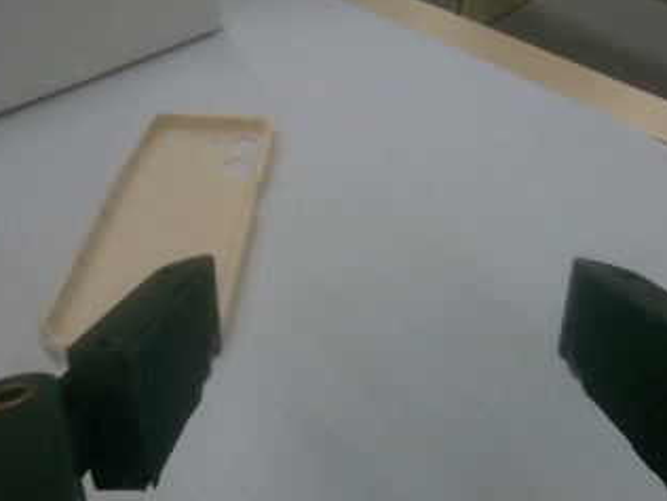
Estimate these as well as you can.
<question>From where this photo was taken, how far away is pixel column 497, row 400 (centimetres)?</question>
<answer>About 19.0 cm</answer>
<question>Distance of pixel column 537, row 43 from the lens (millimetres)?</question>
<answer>About 1768 mm</answer>
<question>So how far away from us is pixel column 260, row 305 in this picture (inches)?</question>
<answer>About 8.7 in</answer>
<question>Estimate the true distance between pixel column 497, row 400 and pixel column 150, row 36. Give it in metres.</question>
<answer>About 0.342 m</answer>
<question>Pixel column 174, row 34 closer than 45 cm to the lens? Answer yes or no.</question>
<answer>Yes</answer>
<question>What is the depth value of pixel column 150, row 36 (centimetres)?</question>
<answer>About 34.7 cm</answer>
